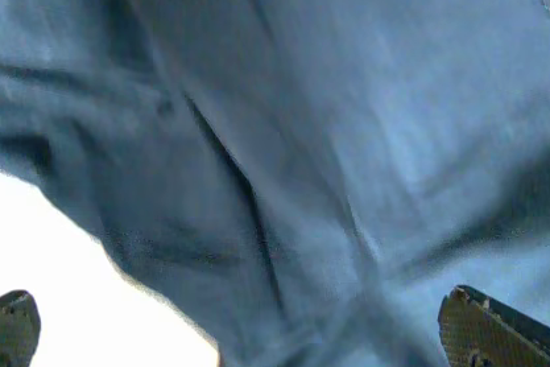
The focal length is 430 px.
sideways move to the cloth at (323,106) ... 49 mm to the right
